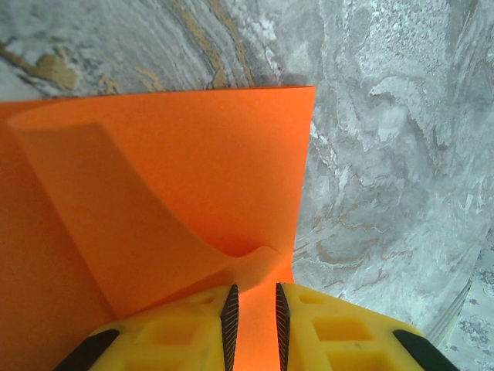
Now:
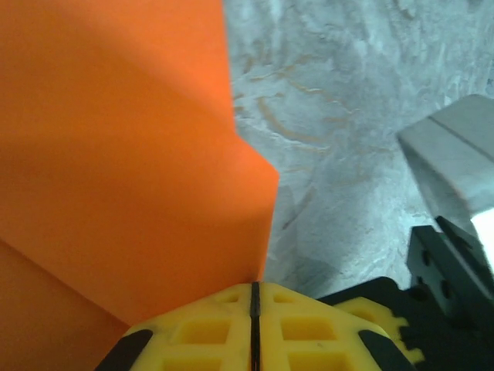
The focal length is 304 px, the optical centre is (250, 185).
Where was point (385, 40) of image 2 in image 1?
[421, 171]
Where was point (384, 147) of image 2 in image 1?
[405, 249]
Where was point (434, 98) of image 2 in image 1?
[458, 198]
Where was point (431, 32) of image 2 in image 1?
[462, 151]
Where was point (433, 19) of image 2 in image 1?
[466, 141]
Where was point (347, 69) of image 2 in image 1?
[386, 202]
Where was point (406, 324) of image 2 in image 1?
out of view
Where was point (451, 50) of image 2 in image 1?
[479, 158]
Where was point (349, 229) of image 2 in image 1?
hidden
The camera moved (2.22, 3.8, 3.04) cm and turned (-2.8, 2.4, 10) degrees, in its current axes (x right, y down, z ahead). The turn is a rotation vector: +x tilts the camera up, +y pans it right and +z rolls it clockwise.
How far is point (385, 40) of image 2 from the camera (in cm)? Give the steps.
In image 1: (421, 171)
Lens distortion: small
Without the rotation = (421, 171) rotated by (2.8, -2.4, -10) degrees = (399, 129)
Disparity in y = 129 - 40 = 89 px
Pixels from centre = 129 - 185 = -56 px
Depth = (focal length * move down - pixels from centre * move ahead) / disparity = (304 * 3.8 - (-56) * 3.04) / 89 = (1155.2 - (-170.24)) / 89 = 1325.44 / 89 = 14.9 cm
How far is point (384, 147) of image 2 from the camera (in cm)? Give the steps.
In image 1: (405, 249)
Lens distortion: small
Without the rotation = (405, 249) rotated by (2.8, -2.4, -10) degrees = (396, 207)
Disparity in y = 207 - 147 = 60 px
Pixels from centre = 207 - 185 = 22 px
Depth = (focal length * move down - pixels from centre * move ahead) / disparity = (304 * 3.8 - 22 * 3.04) / 60 = (1155.2 - 66.88) / 60 = 1088.32 / 60 = 18.1 cm
